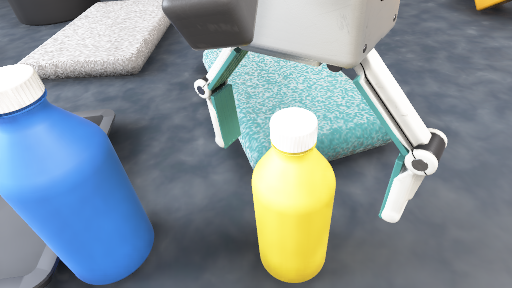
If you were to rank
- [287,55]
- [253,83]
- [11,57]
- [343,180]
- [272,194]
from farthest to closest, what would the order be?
[11,57]
[253,83]
[343,180]
[272,194]
[287,55]

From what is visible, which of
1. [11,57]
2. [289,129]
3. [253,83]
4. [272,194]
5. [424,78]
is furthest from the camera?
[11,57]

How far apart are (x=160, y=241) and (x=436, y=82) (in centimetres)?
53.9

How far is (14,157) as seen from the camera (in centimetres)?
22.4

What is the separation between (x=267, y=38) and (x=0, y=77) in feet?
0.621

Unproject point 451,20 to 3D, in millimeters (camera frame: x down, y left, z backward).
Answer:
(-308, -488, -781)

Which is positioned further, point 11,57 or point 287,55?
point 11,57

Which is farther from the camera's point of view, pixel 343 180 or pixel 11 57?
pixel 11 57

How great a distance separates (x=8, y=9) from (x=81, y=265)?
126.7 cm

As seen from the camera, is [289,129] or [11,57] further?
[11,57]

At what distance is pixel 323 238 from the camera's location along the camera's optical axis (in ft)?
0.910

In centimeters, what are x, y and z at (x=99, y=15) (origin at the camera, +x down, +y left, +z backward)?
(-36.1, 44.0, -88.0)

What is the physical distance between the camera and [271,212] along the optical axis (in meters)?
0.245

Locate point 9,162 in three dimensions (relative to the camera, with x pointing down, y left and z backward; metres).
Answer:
(0.013, 0.178, -0.225)

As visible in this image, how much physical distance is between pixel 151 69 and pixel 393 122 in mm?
624

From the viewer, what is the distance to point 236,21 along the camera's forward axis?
3.74 inches

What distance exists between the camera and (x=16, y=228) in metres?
0.387

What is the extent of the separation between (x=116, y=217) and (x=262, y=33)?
0.217m

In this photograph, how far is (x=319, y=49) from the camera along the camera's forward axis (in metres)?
0.152

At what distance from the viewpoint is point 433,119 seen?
49.4 cm

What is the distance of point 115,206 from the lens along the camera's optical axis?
0.922 ft

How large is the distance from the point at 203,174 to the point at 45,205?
8.62 inches

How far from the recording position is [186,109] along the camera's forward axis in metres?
0.565
